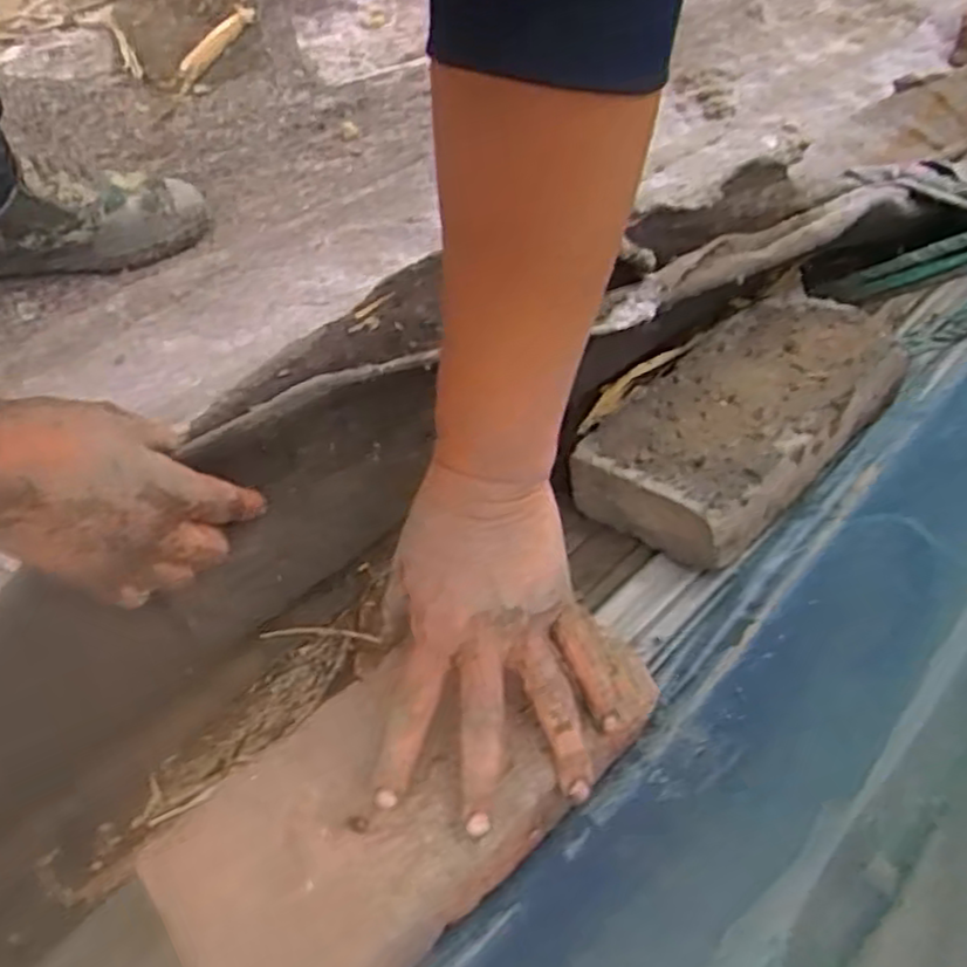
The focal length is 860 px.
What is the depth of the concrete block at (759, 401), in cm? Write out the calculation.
Edges: (852, 306), (625, 534)
Actual span: about 22.4 cm
Apparent span = sqrt((852 - 625)^2 + (534 - 306)^2) = 322 px
Depth = focal length * actual span / apparent span = 860 * 22.4 / 322 = 59.8 cm
